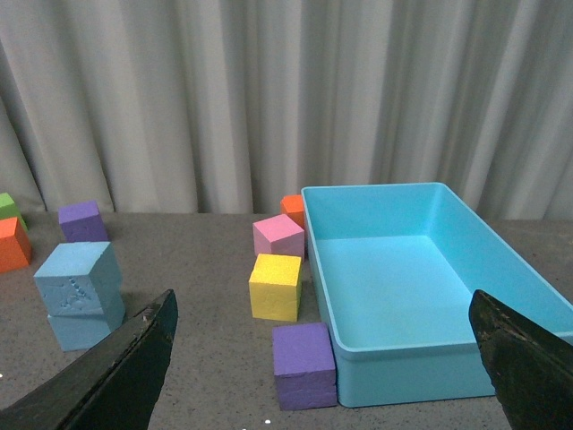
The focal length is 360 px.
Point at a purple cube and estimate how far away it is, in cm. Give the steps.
Pixel: (305, 369)
Edge pixels: (300, 324), (308, 408)
Size in the image = √((308 − 300)² + (408 − 324)²) = 84 px
Physical size ≈ 8.2 cm
Depth = focal length × physical size ÷ size in the image = 360 × 8.2 ÷ 84 = 35.1 cm
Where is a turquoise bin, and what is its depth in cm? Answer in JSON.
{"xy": [400, 254], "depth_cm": 59.0}
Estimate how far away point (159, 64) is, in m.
0.581
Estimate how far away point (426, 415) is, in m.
0.355
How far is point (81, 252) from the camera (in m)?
0.407
